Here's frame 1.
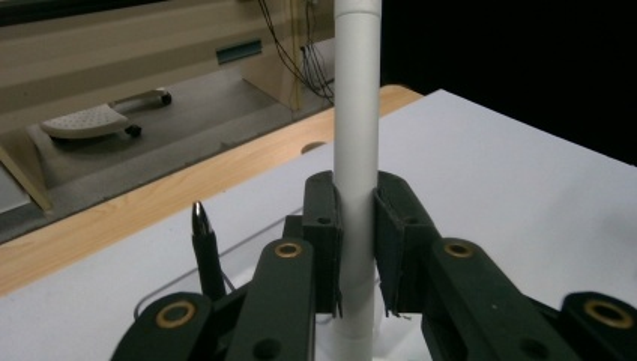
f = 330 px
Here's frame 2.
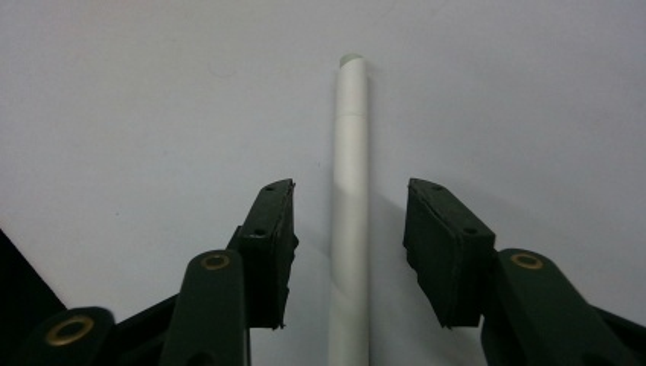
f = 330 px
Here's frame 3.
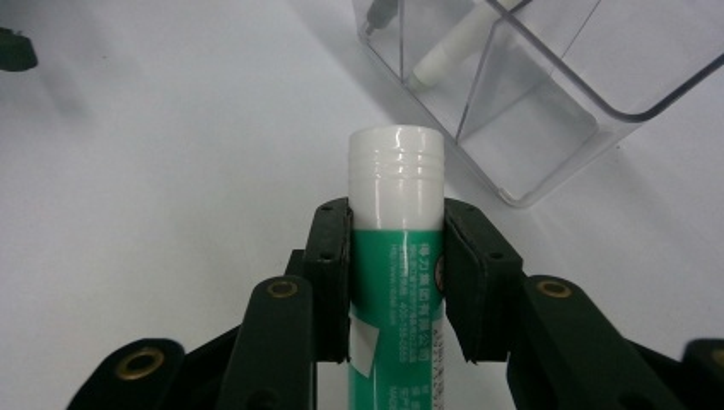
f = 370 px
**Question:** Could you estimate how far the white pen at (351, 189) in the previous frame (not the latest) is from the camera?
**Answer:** About 118 mm.

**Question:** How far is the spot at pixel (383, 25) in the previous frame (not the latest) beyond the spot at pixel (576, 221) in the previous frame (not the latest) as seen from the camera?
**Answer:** 37 mm behind.

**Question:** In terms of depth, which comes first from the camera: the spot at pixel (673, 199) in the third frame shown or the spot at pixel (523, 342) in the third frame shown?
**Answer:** the spot at pixel (523, 342) in the third frame shown

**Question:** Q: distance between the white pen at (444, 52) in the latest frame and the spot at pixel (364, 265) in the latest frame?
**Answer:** Roughly 91 mm.

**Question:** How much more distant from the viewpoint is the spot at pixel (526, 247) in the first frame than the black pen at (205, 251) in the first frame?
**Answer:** Roughly 142 mm.

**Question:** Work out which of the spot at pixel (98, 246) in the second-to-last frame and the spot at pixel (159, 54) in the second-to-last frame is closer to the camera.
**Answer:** The spot at pixel (98, 246) in the second-to-last frame.

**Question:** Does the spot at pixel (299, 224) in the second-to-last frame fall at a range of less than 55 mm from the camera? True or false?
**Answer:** false

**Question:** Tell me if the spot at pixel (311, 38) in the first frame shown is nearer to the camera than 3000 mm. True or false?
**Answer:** true

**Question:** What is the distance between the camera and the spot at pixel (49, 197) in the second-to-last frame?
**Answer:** Approximately 142 mm.

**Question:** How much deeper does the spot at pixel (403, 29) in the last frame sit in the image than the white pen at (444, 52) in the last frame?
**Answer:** That's about 20 mm.

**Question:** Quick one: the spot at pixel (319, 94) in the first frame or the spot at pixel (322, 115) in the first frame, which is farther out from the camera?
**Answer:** I think the spot at pixel (319, 94) in the first frame.

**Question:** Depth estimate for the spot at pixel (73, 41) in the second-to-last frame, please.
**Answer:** Maybe 170 mm.

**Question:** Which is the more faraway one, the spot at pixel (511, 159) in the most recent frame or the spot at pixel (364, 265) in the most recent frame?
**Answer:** the spot at pixel (511, 159) in the most recent frame

